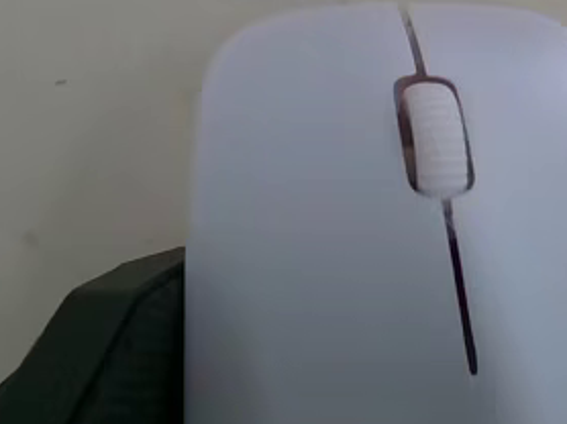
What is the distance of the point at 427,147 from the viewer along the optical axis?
9.0 cm

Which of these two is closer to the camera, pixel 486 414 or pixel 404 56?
pixel 486 414

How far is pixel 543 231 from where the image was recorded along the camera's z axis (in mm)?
84

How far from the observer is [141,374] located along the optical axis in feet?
0.26

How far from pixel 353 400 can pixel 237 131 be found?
3.8 centimetres

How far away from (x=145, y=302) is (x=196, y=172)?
0.02 metres

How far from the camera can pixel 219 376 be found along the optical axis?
0.08 m

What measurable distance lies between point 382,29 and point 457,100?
0.061 feet

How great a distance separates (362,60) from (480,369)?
0.04m

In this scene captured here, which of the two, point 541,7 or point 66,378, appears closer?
point 66,378

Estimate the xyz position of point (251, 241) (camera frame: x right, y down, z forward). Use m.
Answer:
(-0.003, 0.003, 0.087)

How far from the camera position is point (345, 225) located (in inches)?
3.38

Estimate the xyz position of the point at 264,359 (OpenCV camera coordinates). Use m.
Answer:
(-0.002, 0.014, 0.079)

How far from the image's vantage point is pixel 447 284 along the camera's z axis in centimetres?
8.1

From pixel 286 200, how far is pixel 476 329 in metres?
0.03

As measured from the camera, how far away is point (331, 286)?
8.2cm

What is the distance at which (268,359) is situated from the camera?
3.12 inches

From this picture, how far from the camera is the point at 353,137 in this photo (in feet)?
0.31

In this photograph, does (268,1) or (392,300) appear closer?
(392,300)

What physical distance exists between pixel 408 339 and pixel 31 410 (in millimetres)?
34

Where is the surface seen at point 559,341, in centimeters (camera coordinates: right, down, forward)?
(2.8, 1.3, 7.8)
